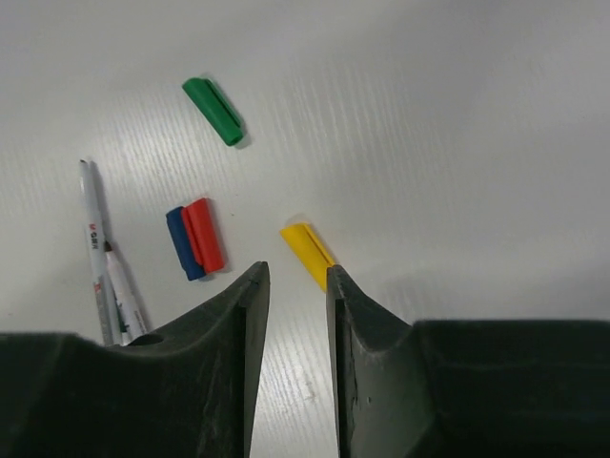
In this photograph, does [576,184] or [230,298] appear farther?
[576,184]

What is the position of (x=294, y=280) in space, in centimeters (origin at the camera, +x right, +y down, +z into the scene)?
(-1.0, 3.0, 20.8)

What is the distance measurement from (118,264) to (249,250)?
0.083m

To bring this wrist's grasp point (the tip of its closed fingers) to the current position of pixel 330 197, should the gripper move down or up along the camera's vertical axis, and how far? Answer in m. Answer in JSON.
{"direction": "up", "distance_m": 0.032}

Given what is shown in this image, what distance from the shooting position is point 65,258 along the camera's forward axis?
0.763 ft

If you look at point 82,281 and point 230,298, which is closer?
point 230,298

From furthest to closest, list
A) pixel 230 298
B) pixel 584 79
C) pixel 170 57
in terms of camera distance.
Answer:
pixel 170 57 > pixel 584 79 > pixel 230 298

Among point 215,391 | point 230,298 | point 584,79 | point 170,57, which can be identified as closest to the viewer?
point 215,391

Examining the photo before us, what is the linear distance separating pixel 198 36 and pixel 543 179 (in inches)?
7.76

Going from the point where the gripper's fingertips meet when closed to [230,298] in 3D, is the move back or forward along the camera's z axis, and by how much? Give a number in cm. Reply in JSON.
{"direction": "back", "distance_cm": 4.6}

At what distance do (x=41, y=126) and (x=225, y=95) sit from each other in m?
0.121

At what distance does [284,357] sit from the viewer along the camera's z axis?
0.213 meters

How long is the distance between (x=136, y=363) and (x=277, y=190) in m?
0.167

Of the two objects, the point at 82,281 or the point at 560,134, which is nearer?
the point at 560,134

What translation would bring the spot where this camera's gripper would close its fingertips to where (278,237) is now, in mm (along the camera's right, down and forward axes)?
(-15, -11, 58)

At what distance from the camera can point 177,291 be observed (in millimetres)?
221

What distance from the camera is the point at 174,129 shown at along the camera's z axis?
0.214 metres

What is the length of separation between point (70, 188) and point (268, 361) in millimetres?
160

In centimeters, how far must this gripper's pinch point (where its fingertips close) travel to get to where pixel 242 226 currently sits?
7.3

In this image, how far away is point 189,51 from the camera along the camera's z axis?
20.9 centimetres

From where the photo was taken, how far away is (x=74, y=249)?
0.231m

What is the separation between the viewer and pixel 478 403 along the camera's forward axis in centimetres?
3.0

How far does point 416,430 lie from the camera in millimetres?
34

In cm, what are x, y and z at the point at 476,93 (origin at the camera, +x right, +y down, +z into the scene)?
(8.1, -6.6, 18.5)

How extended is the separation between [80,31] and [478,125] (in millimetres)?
232

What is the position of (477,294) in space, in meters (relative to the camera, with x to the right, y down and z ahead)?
(0.085, 0.035, 0.192)

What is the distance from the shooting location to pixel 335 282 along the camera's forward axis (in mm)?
117
